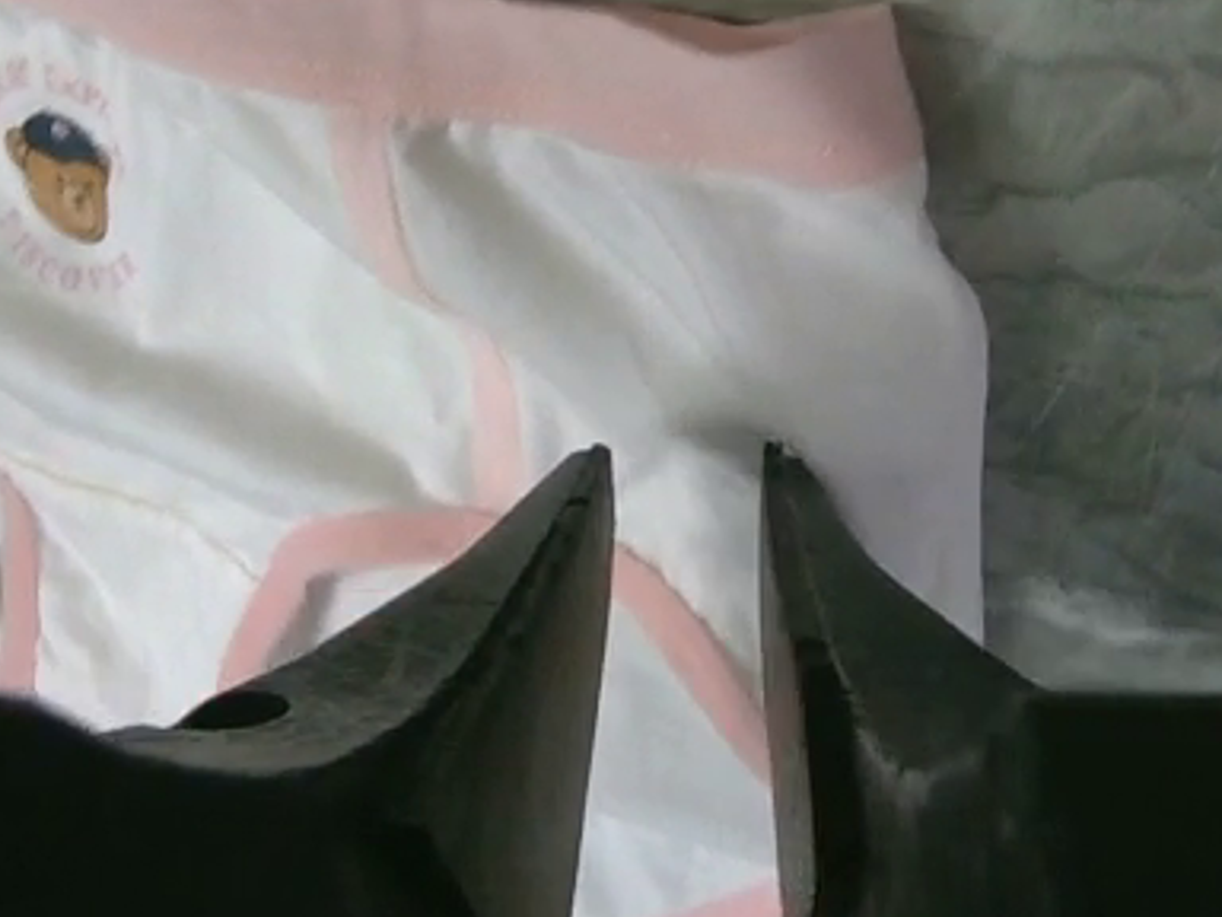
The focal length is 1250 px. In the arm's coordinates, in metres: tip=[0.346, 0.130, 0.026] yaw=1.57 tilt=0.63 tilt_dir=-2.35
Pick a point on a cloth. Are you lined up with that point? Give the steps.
Cloth: at (323, 307)
Going straight down, the gripper lands at: (717, 446)
Gap right in the picture ≈ -0.067 m
Gap up in the picture ≈ 0.005 m
Picture right, in the arm's axes = (cos(yaw), sin(yaw)) = (cos(1.57), sin(1.57)) = (0.001, 1.000)
Picture up, in the arm's axes = (-sin(yaw), cos(yaw)) = (-1.000, 0.001)
Move = gap right × picture right + gap up × picture up = -0.067 × (0.001, 1.000) + 0.005 × (-1.000, 0.001) = (-0.005, -0.067) m
New position = tip + move = (0.346, 0.130) + (-0.005, -0.067) = (0.341, 0.063) m
Distance to move = √((-0.005)² + (-0.067)²) = 0.067 m
Lined up (within 0.02 m)? 0.067 ≥ 0.02, so no
